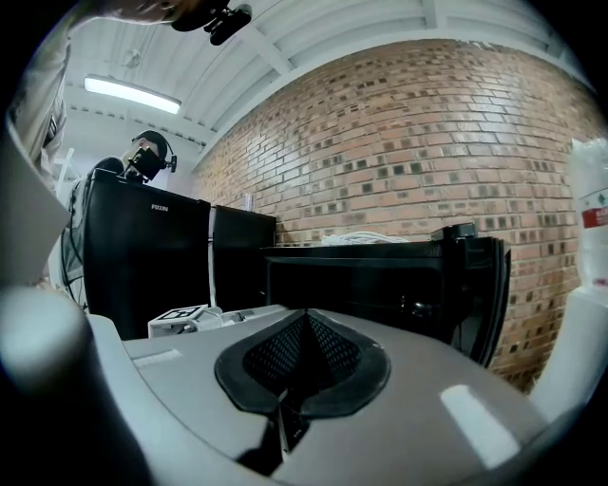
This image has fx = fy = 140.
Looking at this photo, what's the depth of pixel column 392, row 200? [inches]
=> 20.1
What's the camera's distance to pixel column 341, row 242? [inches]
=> 15.5
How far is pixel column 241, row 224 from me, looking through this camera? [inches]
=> 24.8
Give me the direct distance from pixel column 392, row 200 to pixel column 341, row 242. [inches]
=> 12.6
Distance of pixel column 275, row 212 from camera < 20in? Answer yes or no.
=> no
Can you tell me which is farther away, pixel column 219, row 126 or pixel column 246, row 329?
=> pixel column 219, row 126
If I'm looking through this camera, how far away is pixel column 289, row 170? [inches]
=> 31.8
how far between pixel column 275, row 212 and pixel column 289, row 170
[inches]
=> 10.5
